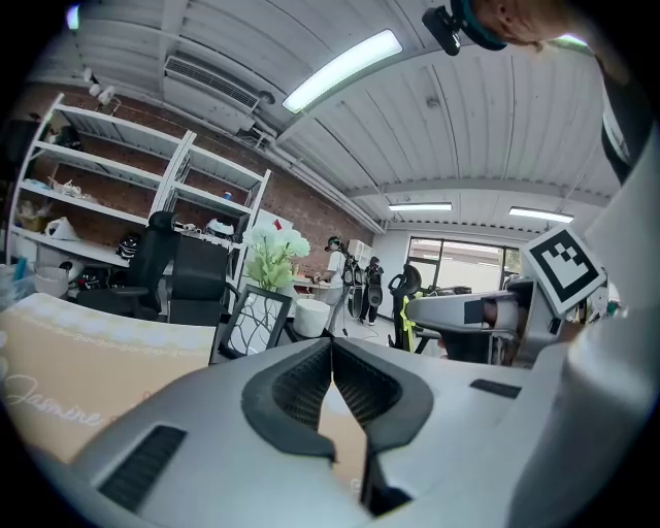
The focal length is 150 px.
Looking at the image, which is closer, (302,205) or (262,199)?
(262,199)

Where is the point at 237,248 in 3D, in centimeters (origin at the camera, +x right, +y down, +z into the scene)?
(-100.7, -16.8, 155.9)

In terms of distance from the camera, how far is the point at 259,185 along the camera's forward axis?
179.9 cm

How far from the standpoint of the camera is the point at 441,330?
0.119 metres

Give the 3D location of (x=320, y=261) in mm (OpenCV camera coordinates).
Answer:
(-202, -41, 3328)

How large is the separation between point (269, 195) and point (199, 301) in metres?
1.924

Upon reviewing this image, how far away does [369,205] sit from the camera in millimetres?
3869

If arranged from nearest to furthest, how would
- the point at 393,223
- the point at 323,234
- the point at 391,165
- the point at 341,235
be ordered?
the point at 391,165
the point at 323,234
the point at 341,235
the point at 393,223

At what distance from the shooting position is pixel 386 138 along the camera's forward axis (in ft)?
5.596

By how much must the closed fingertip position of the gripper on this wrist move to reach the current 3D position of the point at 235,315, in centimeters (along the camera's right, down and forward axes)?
(-20.6, 5.6, 18.0)

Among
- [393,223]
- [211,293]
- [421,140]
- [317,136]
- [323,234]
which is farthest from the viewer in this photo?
[393,223]

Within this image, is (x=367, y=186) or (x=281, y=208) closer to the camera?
(x=281, y=208)

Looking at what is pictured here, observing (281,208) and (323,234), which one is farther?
(323,234)

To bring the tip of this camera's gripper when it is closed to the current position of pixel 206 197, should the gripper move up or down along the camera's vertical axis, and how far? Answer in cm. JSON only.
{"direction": "up", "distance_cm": 73.1}

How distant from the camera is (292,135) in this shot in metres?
2.006

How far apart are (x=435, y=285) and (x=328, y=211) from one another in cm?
331.0

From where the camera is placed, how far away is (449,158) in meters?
1.597

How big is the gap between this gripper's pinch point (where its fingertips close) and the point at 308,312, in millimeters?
306

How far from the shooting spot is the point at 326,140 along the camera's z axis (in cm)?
201.6

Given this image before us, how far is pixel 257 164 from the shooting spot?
2100mm

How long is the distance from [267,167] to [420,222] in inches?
155.01

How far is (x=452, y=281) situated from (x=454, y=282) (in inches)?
2.30

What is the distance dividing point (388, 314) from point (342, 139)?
13.635ft

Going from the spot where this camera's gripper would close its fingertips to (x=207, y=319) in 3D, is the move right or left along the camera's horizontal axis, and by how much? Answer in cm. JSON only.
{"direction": "left", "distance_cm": 89.6}

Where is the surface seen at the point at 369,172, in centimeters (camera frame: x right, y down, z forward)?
(73.0, -165.3, 255.3)

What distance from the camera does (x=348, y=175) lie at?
9.260 feet

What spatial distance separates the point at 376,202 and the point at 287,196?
7.166 feet
